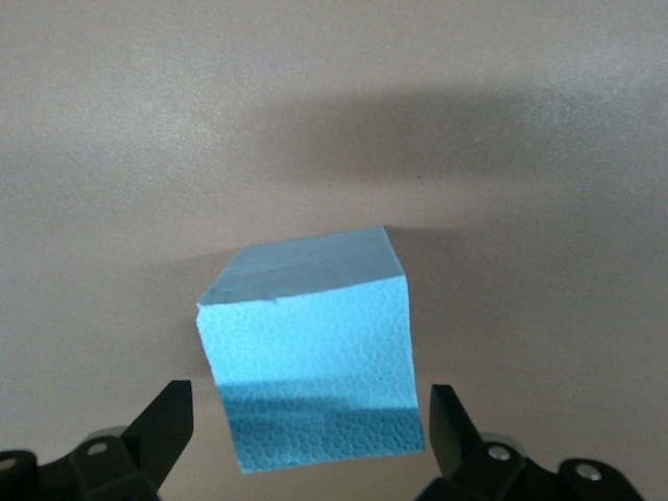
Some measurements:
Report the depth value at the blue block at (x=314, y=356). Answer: 10.8 centimeters
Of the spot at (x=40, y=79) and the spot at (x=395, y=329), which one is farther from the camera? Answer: The spot at (x=40, y=79)
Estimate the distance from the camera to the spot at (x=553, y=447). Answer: 18.8 centimeters
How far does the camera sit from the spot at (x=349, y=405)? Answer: 11.1 centimeters
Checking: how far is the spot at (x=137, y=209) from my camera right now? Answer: 15.8 centimeters
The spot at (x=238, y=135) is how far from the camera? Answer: 15.0 centimeters
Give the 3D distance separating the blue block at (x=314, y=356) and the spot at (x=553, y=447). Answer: 14.8 centimeters
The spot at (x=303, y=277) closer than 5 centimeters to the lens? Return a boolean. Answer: False
